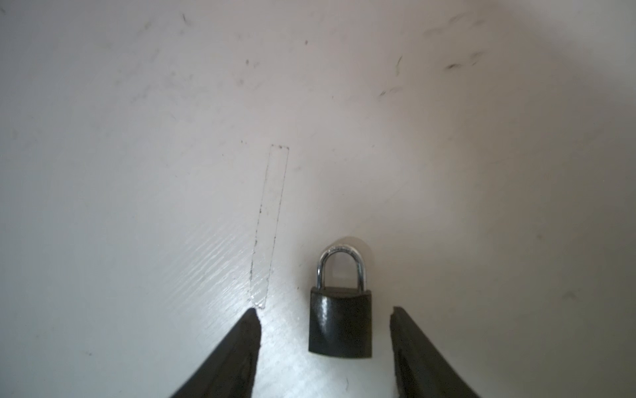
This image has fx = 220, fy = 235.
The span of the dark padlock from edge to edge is thirty-one millimetres.
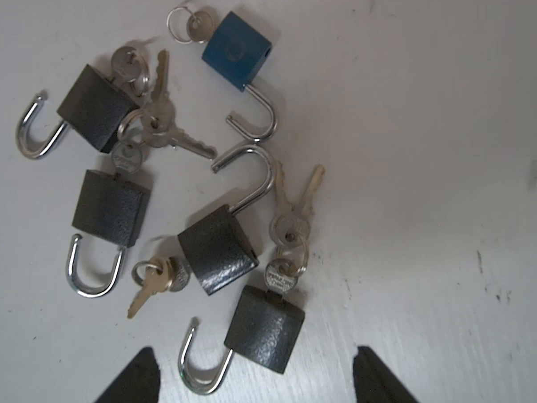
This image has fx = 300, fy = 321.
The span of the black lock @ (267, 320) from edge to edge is thirty-one millimetres.
